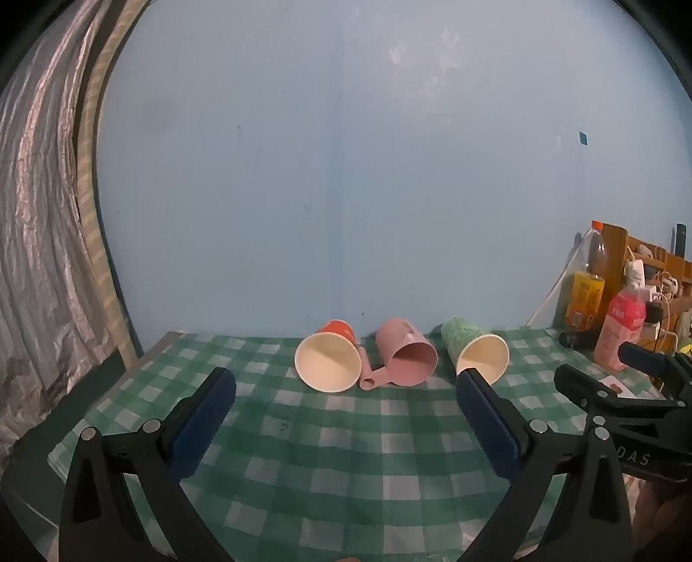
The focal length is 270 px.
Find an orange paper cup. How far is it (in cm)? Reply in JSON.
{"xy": [329, 357], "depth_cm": 36.9}
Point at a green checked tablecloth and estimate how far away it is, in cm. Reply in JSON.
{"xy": [346, 454], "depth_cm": 24.6}
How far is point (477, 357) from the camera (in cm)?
37.8
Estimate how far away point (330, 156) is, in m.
0.394
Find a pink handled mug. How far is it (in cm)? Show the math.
Location: (405, 357)
Edge pixels: (377, 348), (436, 367)
Apparent span = sqrt((436 - 377)^2 + (367 - 348)^2) = 62 px
Physical span: about 9.1 cm
Depth = focal length * physical span / apparent span = 270 * 9.1 / 62 = 39.6 cm
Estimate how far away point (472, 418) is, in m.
0.081
